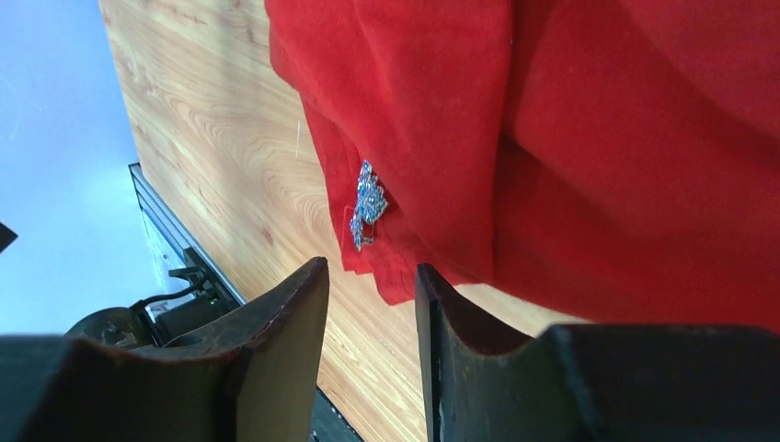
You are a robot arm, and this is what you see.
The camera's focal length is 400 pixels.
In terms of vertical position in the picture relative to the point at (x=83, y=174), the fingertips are further down.
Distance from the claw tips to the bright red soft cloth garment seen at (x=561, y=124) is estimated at 82 mm.
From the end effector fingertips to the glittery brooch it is 24 mm.
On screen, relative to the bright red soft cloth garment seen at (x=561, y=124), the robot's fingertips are lower.
